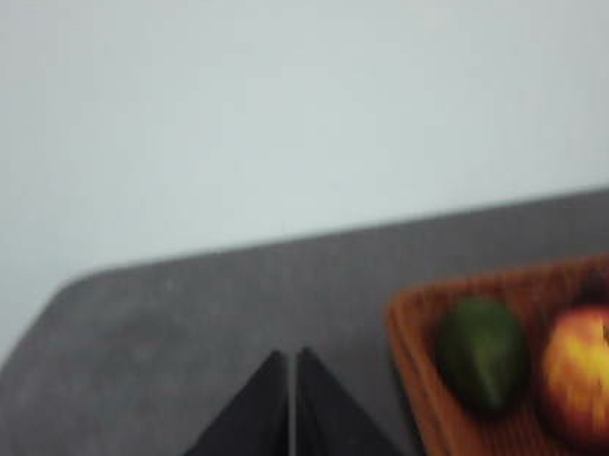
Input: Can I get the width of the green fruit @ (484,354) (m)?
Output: Roughly 0.055m.
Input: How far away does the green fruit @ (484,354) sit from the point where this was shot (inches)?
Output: Roughly 15.4in.
